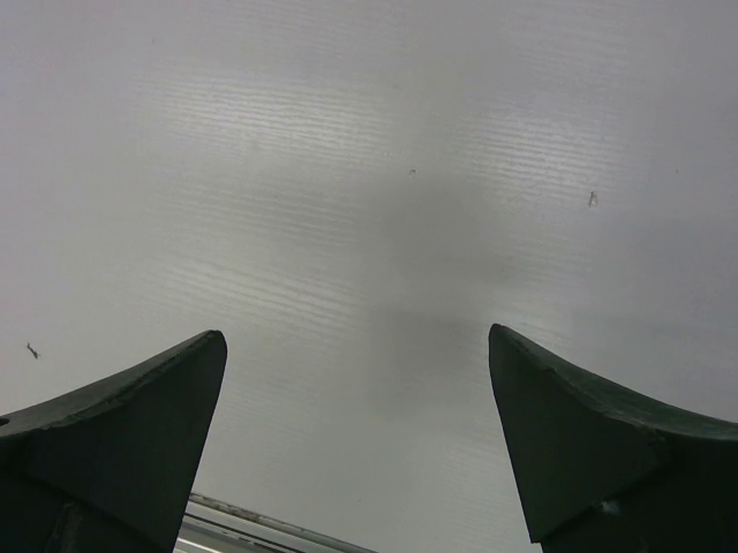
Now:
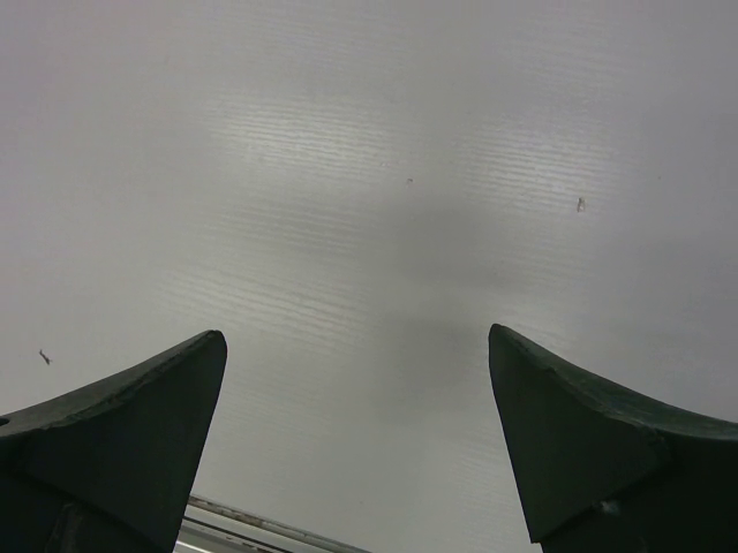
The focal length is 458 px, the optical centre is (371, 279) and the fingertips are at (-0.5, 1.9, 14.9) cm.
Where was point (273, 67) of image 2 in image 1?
[268, 48]
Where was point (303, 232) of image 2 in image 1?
[301, 224]
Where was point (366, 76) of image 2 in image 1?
[367, 59]
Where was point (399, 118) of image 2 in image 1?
[402, 104]
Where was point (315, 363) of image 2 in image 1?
[312, 359]
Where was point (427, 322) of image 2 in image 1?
[426, 317]
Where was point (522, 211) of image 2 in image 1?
[531, 205]
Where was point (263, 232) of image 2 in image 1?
[258, 224]
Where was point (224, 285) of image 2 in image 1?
[218, 278]
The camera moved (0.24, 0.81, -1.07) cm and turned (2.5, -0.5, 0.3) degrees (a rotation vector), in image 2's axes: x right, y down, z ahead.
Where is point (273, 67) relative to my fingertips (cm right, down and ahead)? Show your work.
Match in image 1: (268, 48)
Lens distortion: small
Without the rotation = (268, 48) rotated by (-2.5, 0.5, -0.3) degrees = (273, 73)
Parallax in y = 73 - 67 = 6 px, too small to triangulate
Depth by eye ≈ 25.6 cm
Right of the camera ≈ -5.5 cm
Down from the camera ≈ -12.0 cm
From the fingertips = (right, down, depth) - fingertips = (-5.5, -12.0, 25.6) - (-0.5, 1.9, 14.9) = (-5.0, -13.9, 10.7) cm
Between the fingers? no
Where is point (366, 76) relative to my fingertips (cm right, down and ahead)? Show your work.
Match in image 1: (367, 59)
Lens distortion: small
Without the rotation = (367, 59) rotated by (-2.5, 0.5, -0.3) degrees = (370, 83)
Parallax in y = 83 - 76 = 7 px, too small to triangulate
Depth by eye ≈ 24.6 cm
Right of the camera = (x - centre x) × depth / focal length = (366 - 371) × 24.6 / 458 = -0.3 cm
Down from the camera = (y - centre y) × depth / focal length = (76 - 279) × 24.6 / 458 = -10.9 cm
From the fingertips = (right, down, depth) - fingertips = (-0.3, -10.9, 24.6) - (-0.5, 1.9, 14.9) = (0.2, -12.8, 9.7) cm
Between the fingers? no
